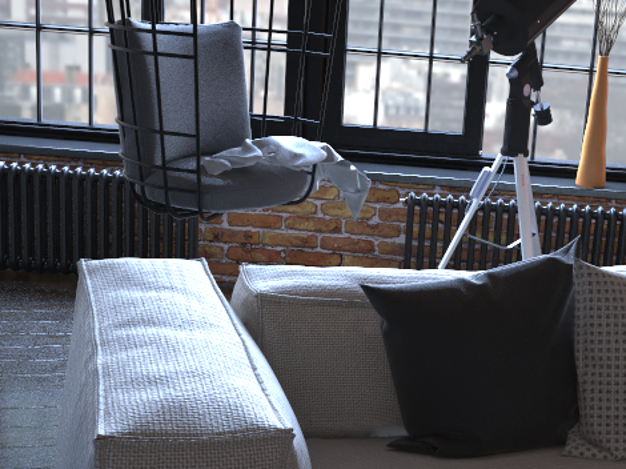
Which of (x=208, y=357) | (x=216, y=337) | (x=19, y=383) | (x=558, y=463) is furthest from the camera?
(x=19, y=383)

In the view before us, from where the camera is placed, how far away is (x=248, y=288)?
238 centimetres

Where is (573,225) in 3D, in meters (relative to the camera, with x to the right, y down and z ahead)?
(1.03, -0.04, 4.62)

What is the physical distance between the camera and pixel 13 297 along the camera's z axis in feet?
15.3

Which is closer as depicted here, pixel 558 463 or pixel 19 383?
pixel 558 463

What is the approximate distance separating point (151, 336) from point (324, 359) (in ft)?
1.49

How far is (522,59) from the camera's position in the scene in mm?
3977

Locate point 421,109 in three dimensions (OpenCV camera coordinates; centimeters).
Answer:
(390, -446, 4259)

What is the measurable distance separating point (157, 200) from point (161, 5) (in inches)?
76.3

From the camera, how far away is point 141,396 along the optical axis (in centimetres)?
168

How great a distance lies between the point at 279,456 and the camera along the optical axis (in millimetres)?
1593

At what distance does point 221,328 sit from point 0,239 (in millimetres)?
3004

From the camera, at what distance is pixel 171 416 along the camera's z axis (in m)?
1.61

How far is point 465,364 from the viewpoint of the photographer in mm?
2181

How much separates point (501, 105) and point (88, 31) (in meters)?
37.8

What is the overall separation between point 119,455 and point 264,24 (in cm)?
4142

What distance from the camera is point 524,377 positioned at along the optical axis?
2198 mm

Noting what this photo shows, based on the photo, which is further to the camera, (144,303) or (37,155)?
(37,155)

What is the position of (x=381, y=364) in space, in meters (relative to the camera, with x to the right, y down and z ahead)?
(0.13, 0.26, 2.32)

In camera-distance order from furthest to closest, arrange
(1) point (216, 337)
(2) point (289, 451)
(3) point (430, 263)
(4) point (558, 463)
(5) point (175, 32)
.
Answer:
(3) point (430, 263), (5) point (175, 32), (4) point (558, 463), (1) point (216, 337), (2) point (289, 451)

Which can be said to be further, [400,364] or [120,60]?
[120,60]

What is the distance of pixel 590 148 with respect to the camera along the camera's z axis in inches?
189

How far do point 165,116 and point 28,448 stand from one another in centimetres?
100
